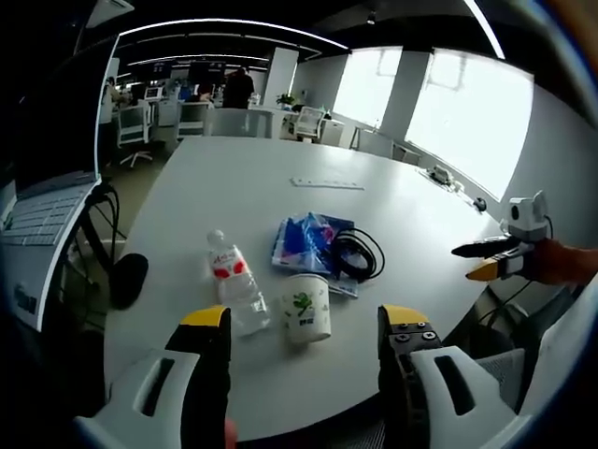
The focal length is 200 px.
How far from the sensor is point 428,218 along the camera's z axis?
68.3 cm

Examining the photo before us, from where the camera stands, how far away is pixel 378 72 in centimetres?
286.2

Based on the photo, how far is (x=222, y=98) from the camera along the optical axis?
87.99 inches

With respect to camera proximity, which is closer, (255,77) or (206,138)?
(206,138)

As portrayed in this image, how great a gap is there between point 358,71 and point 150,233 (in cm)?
479.8

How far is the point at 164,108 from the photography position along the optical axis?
3.35m

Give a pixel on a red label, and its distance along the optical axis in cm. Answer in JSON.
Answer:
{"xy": [227, 265], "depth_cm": 24.3}

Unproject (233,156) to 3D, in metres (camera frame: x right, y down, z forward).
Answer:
(-0.282, -0.262, 0.712)

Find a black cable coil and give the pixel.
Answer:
(357, 259)

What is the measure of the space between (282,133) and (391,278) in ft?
11.66

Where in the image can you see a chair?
[506, 376]

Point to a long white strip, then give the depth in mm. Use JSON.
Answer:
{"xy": [327, 183], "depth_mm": 682}

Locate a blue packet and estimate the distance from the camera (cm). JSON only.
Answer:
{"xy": [308, 243], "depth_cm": 32.5}

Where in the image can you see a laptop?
(47,187)

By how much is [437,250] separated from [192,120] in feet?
8.96

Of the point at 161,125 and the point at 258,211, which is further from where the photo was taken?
the point at 161,125

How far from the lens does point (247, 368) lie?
0.606ft

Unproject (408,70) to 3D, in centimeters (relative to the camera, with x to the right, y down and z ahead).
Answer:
(173.8, -254.8, 221.3)

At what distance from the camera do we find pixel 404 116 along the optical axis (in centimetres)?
258.3

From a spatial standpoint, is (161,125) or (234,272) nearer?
(234,272)

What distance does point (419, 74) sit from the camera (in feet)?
6.80

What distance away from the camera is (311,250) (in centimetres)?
30.7

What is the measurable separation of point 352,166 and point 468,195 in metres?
2.10
